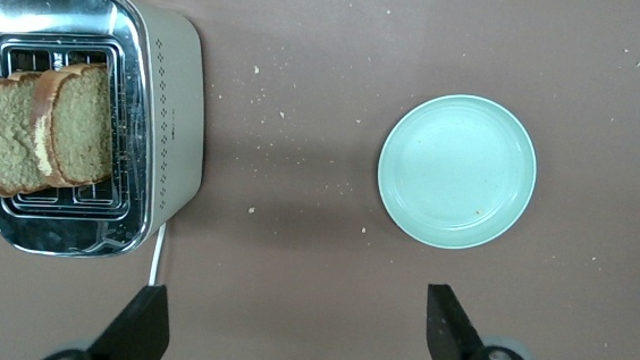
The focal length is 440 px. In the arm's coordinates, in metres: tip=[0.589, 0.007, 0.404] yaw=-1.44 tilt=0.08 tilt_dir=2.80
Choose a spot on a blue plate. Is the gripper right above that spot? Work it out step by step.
Blue plate: pixel (457, 157)
Spot straight below the gripper: (331, 124)
Error right in the picture ≈ 0.164 m
Error up in the picture ≈ -0.045 m
Picture right, in the arm's axes = (cos(yaw), sin(yaw)) = (cos(-1.44), sin(-1.44)) = (0.130, -0.991)
Picture up, in the arm's axes = (-sin(yaw), cos(yaw)) = (0.991, 0.130)
Move = error right * picture right + error up * picture up = 0.164 * (0.130, -0.991) + (-0.045) * (0.991, 0.130) = (-0.023, -0.168) m
Goal = tip + move = (0.589, 0.007) + (-0.023, -0.168) = (0.566, -0.161) m
Distance to move = sqrt((-0.023)^2 + (-0.168)^2) = 0.170 m
Lined up (within 0.02 m)? 0.170 >= 0.02, so no
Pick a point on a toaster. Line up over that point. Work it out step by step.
Toaster: pixel (65, 23)
Spot straight below the gripper: (331, 124)
Error right in the picture ≈ -0.222 m
Error up in the picture ≈ 0.121 m
Picture right, in the arm's axes = (cos(yaw), sin(yaw)) = (cos(-1.44), sin(-1.44)) = (0.130, -0.991)
Picture up, in the arm's axes = (-sin(yaw), cos(yaw)) = (0.991, 0.130)
Move = error right * picture right + error up * picture up = -0.222 * (0.130, -0.991) + 0.121 * (0.991, 0.130) = (0.091, 0.236) m
Goal = tip + move = (0.589, 0.007) + (0.091, 0.236) = (0.680, 0.243) m
Distance to move = sqrt(0.091^2 + 0.236^2) = 0.253 m
Already lined up (within 0.02 m)? 0.253 >= 0.02, so no
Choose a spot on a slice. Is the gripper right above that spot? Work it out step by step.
Slice: pixel (72, 111)
Spot straight below the gripper: (331, 124)
Error right in the picture ≈ -0.209 m
Error up in the picture ≈ 0.047 m
Picture right, in the arm's axes = (cos(yaw), sin(yaw)) = (cos(-1.44), sin(-1.44)) = (0.130, -0.991)
Picture up, in the arm's axes = (-sin(yaw), cos(yaw)) = (0.991, 0.130)
Move = error right * picture right + error up * picture up = -0.209 * (0.130, -0.991) + 0.047 * (0.991, 0.130) = (0.019, 0.213) m
Goal = tip + move = (0.589, 0.007) + (0.019, 0.213) = (0.608, 0.220) m
Distance to move = sqrt(0.019^2 + 0.213^2) = 0.214 m
Lined up (within 0.02 m)? 0.214 >= 0.02, so no
